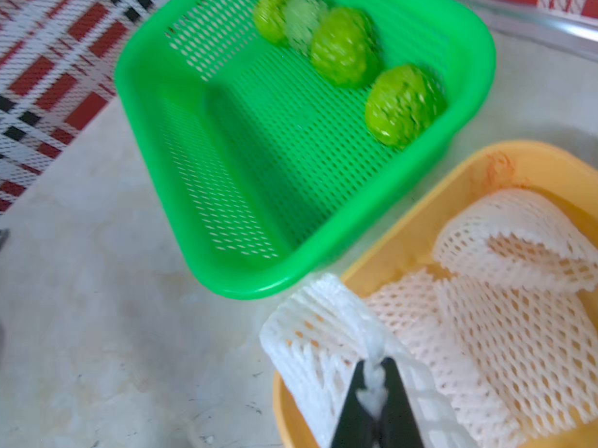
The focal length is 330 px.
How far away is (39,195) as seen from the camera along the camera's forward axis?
57.1 centimetres

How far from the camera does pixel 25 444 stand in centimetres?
40.1

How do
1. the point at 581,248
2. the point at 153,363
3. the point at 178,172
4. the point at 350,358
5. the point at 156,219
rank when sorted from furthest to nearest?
the point at 156,219 > the point at 153,363 > the point at 178,172 > the point at 581,248 > the point at 350,358

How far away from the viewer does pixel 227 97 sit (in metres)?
0.452

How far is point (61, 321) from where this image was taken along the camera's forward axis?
0.444 meters

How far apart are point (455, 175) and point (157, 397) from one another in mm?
325

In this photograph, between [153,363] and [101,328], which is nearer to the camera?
[153,363]

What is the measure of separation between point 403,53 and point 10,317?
548mm

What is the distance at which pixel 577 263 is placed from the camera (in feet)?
0.510

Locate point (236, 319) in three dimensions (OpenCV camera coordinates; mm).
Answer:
(-54, 83, 334)

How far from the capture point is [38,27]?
0.562 m

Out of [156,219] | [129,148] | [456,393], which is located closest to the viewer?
[456,393]

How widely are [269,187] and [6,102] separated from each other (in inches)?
18.97

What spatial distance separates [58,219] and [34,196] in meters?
0.085

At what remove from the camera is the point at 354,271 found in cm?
22.3

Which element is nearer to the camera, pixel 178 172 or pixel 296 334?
pixel 296 334

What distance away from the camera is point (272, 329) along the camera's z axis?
0.464 feet

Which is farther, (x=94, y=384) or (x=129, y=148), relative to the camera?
(x=129, y=148)

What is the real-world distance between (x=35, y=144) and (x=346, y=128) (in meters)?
0.563

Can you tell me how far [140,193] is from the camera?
18.43 inches

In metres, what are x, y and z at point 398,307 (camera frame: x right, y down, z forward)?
(0.075, 0.057, 0.234)

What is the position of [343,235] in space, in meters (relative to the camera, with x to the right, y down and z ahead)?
(0.029, 0.006, 0.203)

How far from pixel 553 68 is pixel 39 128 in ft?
2.474
